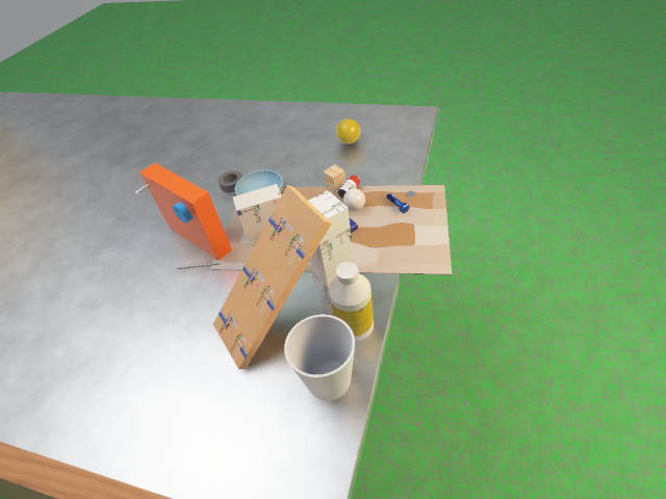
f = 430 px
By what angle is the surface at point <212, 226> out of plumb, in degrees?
0

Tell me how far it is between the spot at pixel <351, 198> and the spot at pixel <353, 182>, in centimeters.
6.8

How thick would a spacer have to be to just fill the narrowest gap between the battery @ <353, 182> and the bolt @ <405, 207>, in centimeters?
6.9

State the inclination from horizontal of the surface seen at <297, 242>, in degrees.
46

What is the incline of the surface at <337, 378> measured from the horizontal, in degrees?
82

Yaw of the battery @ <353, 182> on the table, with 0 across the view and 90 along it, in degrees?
58

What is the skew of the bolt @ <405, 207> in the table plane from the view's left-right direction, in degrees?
57

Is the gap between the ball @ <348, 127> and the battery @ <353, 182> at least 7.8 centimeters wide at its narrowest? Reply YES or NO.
YES

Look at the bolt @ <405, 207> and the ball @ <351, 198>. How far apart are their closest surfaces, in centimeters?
4.5

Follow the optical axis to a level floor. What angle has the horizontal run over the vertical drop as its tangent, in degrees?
44

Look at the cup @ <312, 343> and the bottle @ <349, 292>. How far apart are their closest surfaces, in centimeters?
2.3

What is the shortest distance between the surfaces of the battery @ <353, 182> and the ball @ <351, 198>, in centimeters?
0.7

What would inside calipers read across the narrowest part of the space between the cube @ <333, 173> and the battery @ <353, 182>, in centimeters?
1.0

